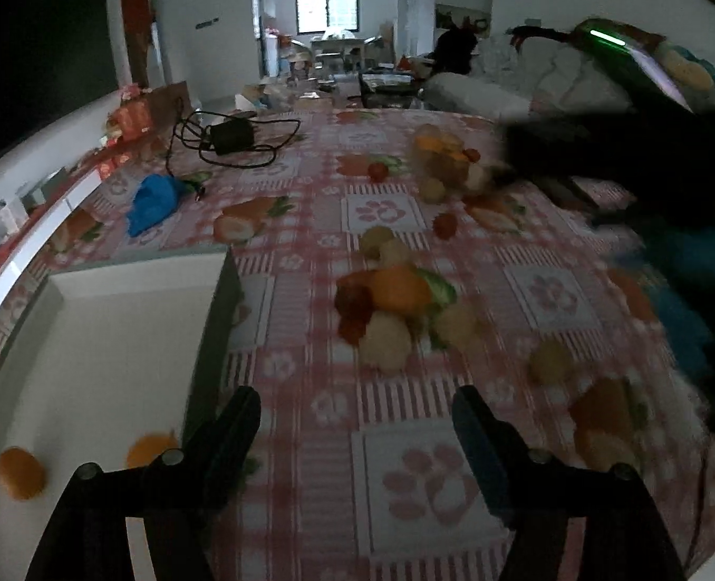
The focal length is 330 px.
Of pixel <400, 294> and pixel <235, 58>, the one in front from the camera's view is pixel <400, 294>.
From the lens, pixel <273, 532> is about 11 cm away.
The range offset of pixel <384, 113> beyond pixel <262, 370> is 41 cm.
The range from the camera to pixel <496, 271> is 24 cm.
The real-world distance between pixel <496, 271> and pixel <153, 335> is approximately 26 cm.
